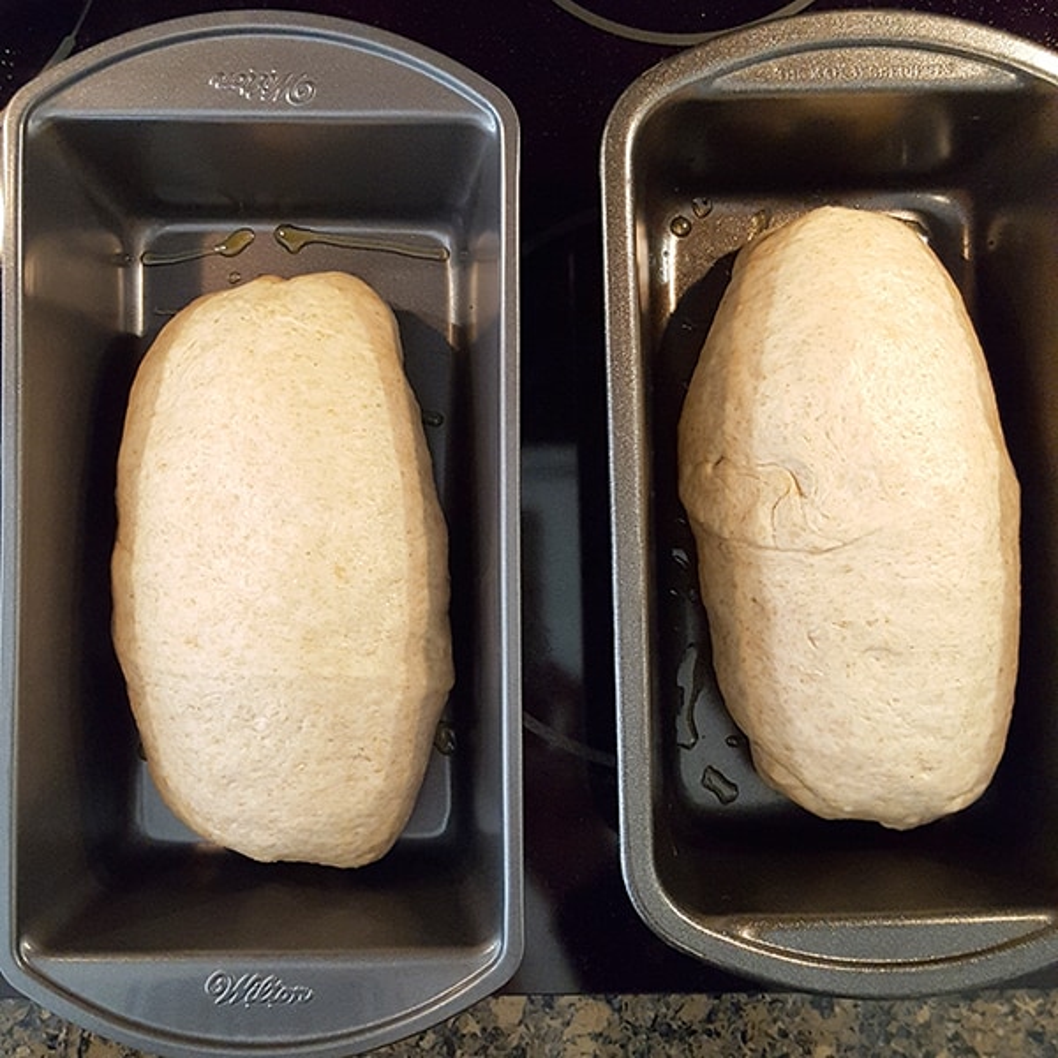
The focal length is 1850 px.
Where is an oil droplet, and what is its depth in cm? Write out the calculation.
Location: (357, 242)
Edges: (274, 235), (448, 253)
Span in the image = √((448 − 274)² + (253 − 235)²) = 175 px
Physical span ≈ 5.6 cm
Distance from the camera = focal length × physical span / span in the image = 1850 × 5.6 / 175 = 59.2 cm
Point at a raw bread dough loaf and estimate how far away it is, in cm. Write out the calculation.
Location: (854, 521)
Edges: (822, 208), (896, 827)
Span in the image = √((896 − 822)² + (827 − 208)²) = 623 px
Physical span ≈ 18.0 cm
Distance from the camera = focal length × physical span / span in the image = 1850 × 18.0 / 623 = 53.5 cm
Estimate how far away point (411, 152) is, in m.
0.549
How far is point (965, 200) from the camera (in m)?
0.592
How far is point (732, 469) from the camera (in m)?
0.538
